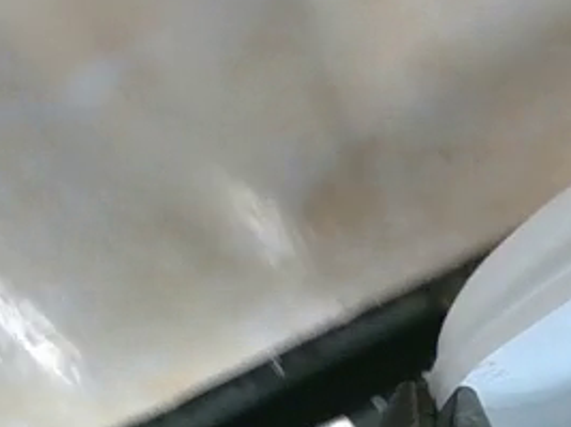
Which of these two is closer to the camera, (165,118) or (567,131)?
(165,118)

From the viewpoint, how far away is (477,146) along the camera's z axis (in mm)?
145

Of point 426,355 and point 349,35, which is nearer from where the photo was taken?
point 349,35

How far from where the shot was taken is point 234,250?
0.14 meters

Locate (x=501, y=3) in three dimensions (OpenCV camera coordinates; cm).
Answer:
(3.0, -2.9, 12.6)

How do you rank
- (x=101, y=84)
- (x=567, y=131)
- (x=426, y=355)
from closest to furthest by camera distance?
1. (x=101, y=84)
2. (x=567, y=131)
3. (x=426, y=355)

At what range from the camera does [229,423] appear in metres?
0.18

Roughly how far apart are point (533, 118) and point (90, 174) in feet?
0.22

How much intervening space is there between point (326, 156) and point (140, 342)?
0.144ft

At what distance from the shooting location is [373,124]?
134 mm

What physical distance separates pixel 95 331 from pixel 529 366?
6.8cm

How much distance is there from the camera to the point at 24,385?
0.15 m

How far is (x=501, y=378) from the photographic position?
0.473 feet

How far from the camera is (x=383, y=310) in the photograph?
6.71 inches

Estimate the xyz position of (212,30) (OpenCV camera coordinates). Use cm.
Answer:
(-0.8, -2.1, 11.4)

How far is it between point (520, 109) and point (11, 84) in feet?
0.24

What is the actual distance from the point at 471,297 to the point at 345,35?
3.8 cm

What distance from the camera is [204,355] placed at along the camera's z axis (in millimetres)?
160

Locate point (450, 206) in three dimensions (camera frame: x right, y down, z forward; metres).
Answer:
(0.028, -0.001, 0.154)

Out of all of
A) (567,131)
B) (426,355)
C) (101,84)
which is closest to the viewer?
(101,84)

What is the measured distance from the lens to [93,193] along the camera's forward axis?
0.414 ft
